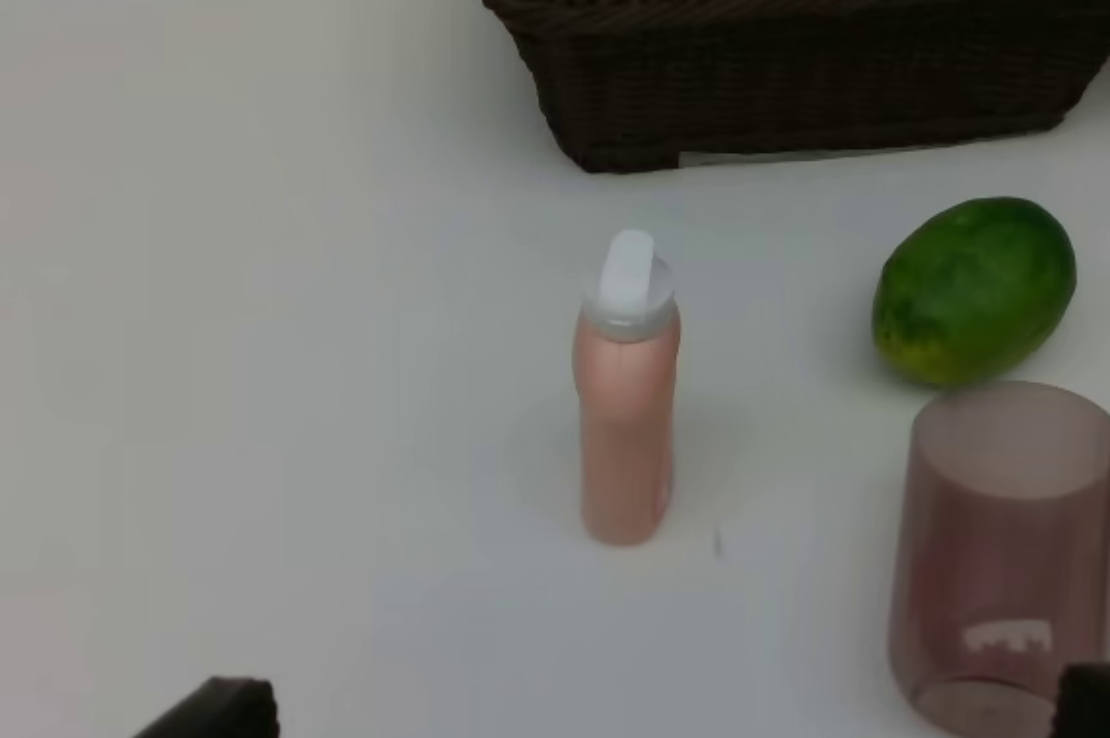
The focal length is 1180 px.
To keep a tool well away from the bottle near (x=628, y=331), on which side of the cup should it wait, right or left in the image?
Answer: right
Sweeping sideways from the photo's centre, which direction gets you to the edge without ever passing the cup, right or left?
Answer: left
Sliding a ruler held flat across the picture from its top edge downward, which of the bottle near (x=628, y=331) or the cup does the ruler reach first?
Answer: the bottle
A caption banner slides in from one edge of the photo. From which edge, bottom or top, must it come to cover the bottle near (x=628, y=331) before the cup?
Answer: top
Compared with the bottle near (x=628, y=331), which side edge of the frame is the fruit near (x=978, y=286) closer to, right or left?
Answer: right
